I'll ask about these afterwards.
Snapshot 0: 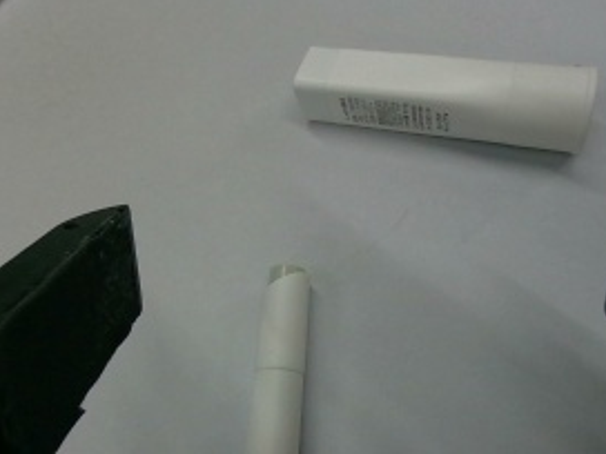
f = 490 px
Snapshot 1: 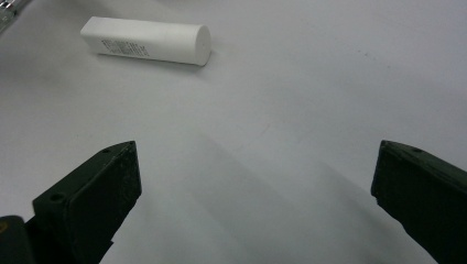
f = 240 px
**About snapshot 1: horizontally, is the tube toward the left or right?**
Left

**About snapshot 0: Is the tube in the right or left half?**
Right

